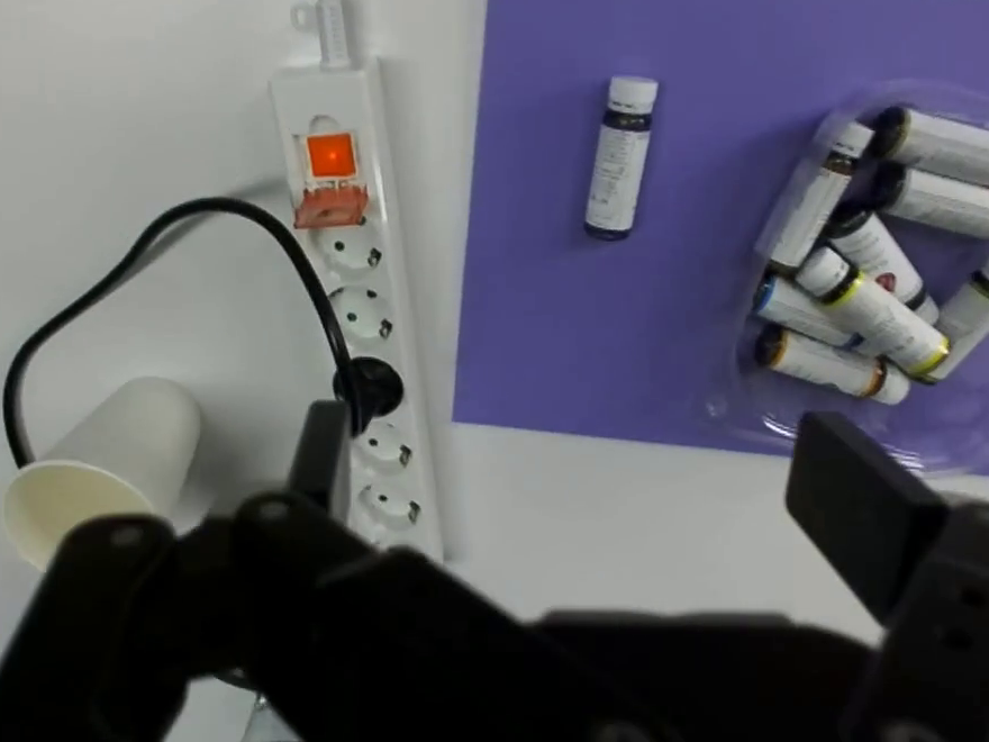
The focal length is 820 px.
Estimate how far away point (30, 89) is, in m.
0.440
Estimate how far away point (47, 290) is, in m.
0.498
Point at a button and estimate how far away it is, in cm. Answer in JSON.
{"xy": [330, 155], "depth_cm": 40.2}
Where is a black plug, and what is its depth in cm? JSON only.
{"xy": [370, 388], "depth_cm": 45.3}
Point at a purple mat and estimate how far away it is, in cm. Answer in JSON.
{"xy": [552, 325], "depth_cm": 47.5}
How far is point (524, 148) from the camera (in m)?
0.429
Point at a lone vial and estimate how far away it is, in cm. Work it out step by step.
Pixel: (619, 163)
Endpoints: (607, 237), (634, 76)
Size in the image = √((634 - 607)² + (237 - 76)²) = 163 px
Actual size ≈ 7.9 cm
Depth = focal length × actual size / size in the image = 820 × 7.9 / 163 = 39.7 cm
